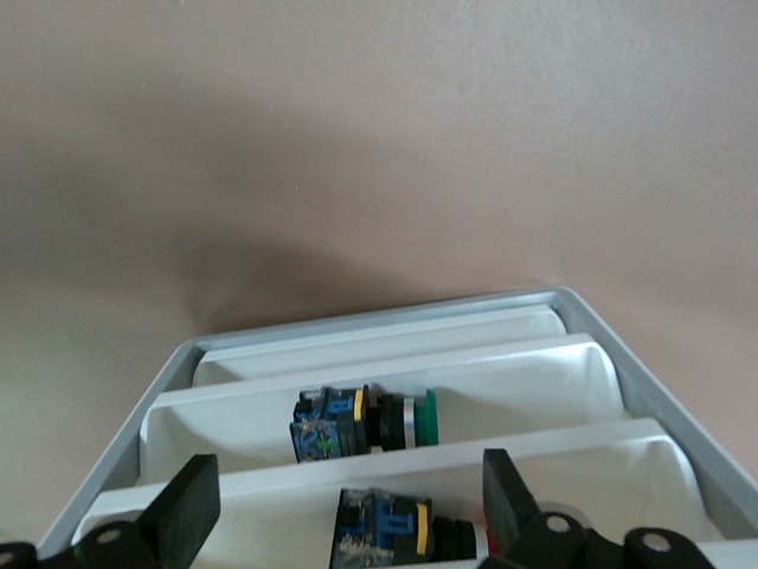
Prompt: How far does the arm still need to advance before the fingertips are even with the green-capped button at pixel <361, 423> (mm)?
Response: The green-capped button at pixel <361, 423>: 73 millimetres.

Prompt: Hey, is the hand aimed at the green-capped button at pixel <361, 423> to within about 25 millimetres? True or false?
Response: True

